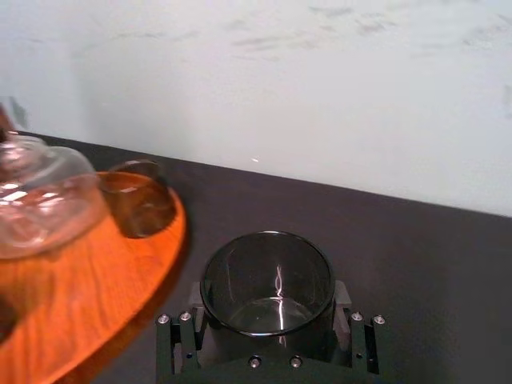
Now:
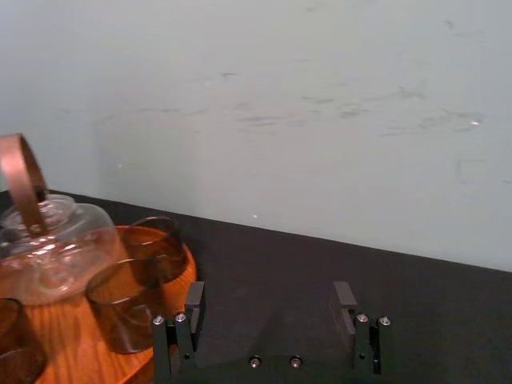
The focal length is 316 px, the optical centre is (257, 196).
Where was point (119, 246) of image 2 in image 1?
[100, 194]
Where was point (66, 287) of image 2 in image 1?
[41, 240]
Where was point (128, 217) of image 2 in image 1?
[117, 162]
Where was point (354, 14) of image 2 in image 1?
out of view
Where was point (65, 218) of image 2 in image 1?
[33, 162]
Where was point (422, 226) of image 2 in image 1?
[450, 171]
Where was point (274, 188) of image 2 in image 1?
[277, 127]
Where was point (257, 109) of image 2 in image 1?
[255, 27]
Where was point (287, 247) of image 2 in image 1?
[290, 195]
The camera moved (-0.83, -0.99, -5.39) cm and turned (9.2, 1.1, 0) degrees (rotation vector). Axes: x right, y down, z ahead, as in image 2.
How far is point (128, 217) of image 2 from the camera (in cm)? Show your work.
Same point in image 1: (117, 162)
Lens distortion: small
Corrected for the turn = (117, 162) rotated by (-9.2, -1.1, 0) degrees = (110, 213)
Parallax in x = 110 − 128 = -18 px
Pixels from centre = 110 − 257 = -147 px
Depth = (focal length × move right − pixels from centre × move ahead) / parallax = (316 × (-0.83) − (-147) × (-5.39)) / (-18) = (-262.28 − 792.33) / (-18) = -1054.61 / (-18) = 58.6 cm
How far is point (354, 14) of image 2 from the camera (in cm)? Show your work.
Same point in image 1: out of view, so can't triangulate
Depth by eye ≈ 31.6 cm
